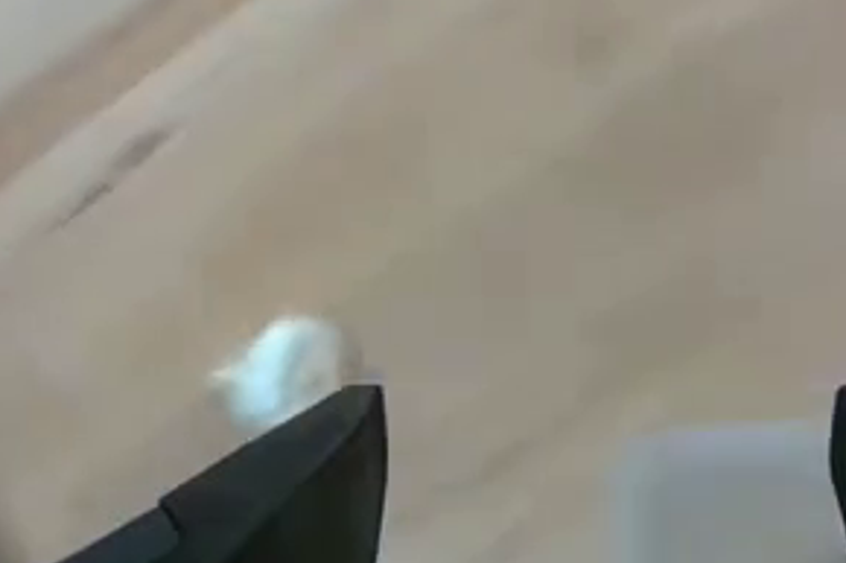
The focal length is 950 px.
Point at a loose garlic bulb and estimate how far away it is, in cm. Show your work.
Position in the image: (287, 363)
Endpoints: (220, 399), (347, 340)
Apparent size = √((347 - 220)² + (399 - 340)²) = 140 px
Real size ≈ 4.3 cm
Distance = focal length · real size / apparent size = 950 · 4.3 / 140 = 29.2 cm
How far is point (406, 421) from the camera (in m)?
0.279
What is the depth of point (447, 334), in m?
0.278
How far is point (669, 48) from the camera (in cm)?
27.2
